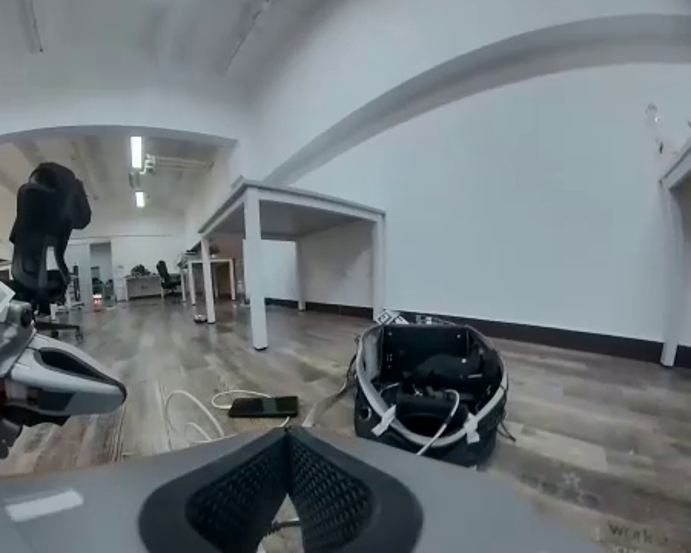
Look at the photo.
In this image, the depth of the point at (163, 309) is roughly 2.7 m.
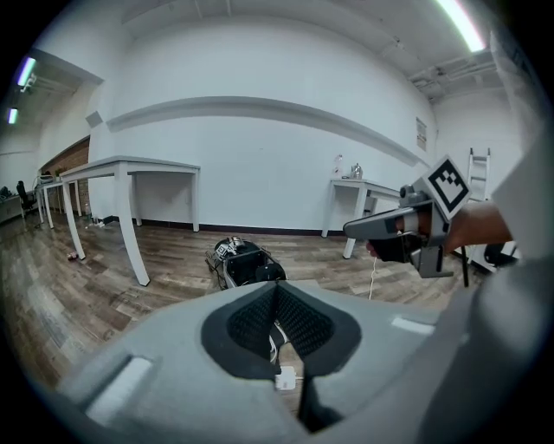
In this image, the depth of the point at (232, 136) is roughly 1.2 m.
